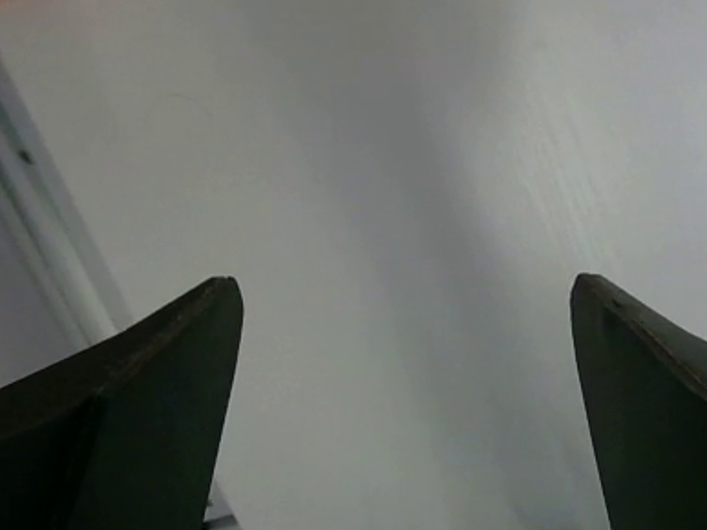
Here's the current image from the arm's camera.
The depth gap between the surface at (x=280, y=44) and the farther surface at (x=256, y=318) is 6.2 centimetres.
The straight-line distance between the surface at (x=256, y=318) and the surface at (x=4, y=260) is 16.0 centimetres.
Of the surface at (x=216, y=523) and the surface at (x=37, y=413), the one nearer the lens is the surface at (x=37, y=413).
